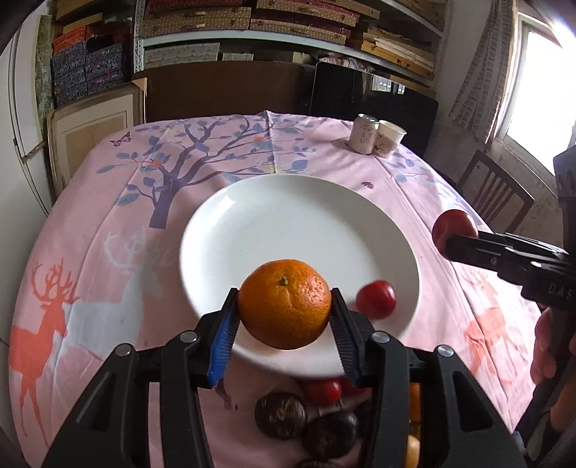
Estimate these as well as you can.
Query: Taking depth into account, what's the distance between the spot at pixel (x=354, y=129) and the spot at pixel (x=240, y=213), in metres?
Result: ~0.385 m
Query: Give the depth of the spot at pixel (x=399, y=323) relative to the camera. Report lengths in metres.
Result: That's 0.183 m.
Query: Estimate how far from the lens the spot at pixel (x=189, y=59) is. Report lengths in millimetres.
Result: Estimated at 811 mm.
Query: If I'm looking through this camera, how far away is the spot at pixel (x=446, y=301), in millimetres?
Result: I'd estimate 240 mm.
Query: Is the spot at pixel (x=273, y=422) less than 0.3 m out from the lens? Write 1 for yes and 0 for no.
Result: 1
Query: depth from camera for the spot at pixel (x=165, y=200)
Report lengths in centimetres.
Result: About 29.0 cm.
